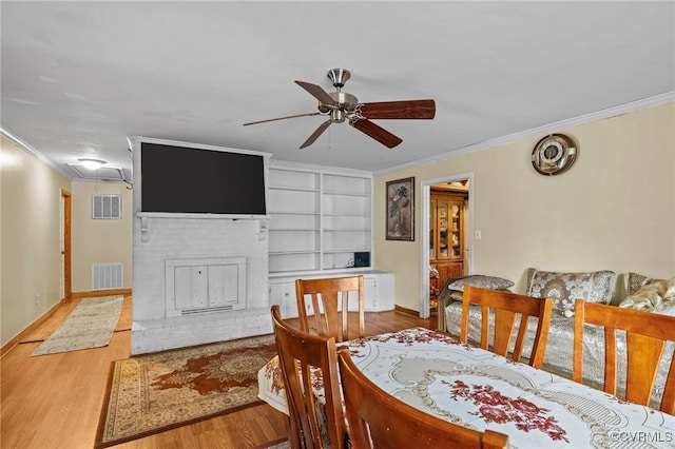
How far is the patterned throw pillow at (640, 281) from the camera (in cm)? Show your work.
Edges: (626, 294), (658, 278)
Actual size ≈ 29.6 cm
Apparent size = √((658 - 626)² + (294 - 278)²) = 36 px
Focal length ≈ 350 px
Depth = focal length × actual size / apparent size = 350 × 29.6 / 36 = 287.8 cm
